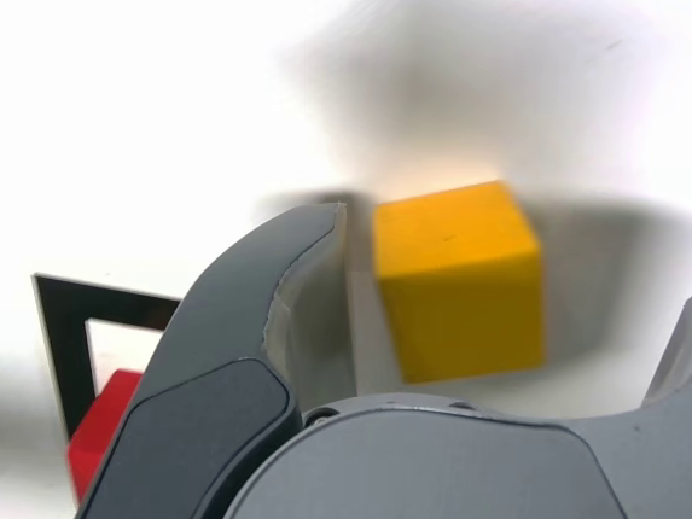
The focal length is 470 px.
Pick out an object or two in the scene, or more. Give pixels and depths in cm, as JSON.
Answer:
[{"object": "red cube", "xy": [102, 429], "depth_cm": 17.1}, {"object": "yellow cube", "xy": [457, 278], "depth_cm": 11.4}]

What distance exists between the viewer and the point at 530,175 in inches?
5.67

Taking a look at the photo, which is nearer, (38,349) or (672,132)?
(672,132)

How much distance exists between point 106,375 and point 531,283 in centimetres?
17.5

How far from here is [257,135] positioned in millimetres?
141

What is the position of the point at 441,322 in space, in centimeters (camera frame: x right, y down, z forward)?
(2.4, 1.6, 12.0)

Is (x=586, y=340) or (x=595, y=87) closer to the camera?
(x=595, y=87)

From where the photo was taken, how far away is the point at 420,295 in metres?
0.116

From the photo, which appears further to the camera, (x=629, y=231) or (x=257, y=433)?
(x=629, y=231)

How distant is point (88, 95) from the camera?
0.447 feet

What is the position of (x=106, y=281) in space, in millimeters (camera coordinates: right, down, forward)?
(-88, 8, 172)

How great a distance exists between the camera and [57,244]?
16.4 centimetres

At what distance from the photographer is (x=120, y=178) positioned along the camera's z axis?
150mm

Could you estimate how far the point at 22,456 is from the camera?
0.233m

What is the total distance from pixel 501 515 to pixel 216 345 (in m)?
0.049

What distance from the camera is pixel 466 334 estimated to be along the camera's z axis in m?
0.122

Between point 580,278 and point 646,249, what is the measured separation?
2.2cm

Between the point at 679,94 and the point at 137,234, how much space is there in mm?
171
